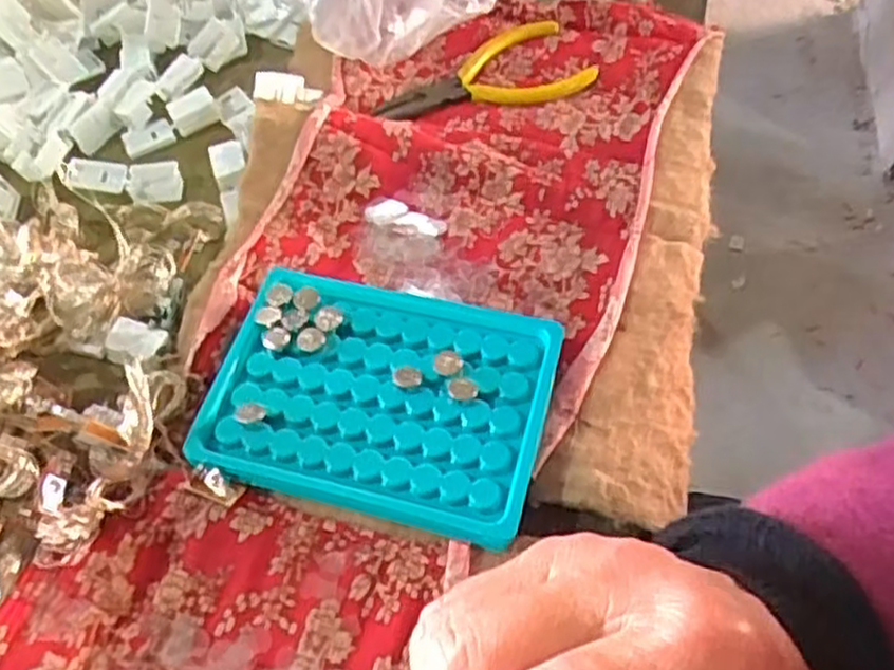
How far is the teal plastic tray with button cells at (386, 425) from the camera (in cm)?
34.4
